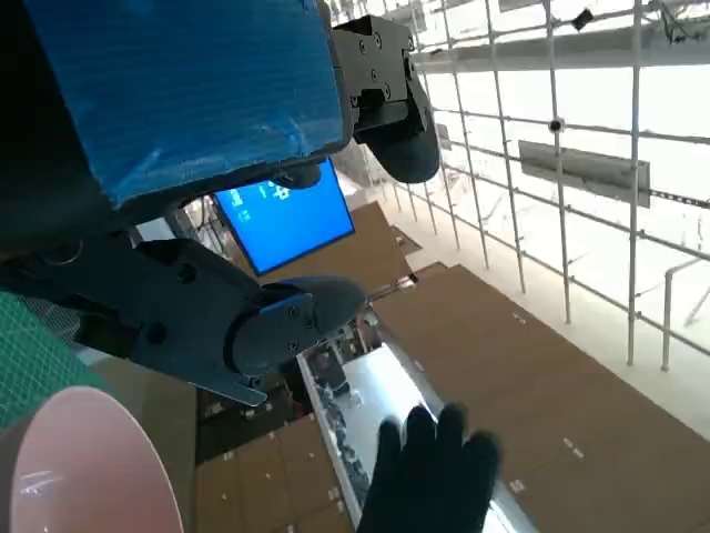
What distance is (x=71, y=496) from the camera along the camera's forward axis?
0.299 m

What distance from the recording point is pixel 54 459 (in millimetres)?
294

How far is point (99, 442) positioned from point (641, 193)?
332.9cm

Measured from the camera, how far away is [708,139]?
2.340 metres

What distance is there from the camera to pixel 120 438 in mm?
324

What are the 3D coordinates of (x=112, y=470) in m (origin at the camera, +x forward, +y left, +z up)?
(0.316, 0.177, -0.147)

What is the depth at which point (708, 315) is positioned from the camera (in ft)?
8.776

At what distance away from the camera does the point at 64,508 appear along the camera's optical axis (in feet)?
0.961

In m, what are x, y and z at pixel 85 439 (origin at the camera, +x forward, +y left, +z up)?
(0.310, 0.193, -0.122)

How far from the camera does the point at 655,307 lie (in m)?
2.984

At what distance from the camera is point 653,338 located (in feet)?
9.680

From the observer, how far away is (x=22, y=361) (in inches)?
16.09

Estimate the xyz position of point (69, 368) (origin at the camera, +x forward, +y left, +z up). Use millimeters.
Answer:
(490, 323, -112)
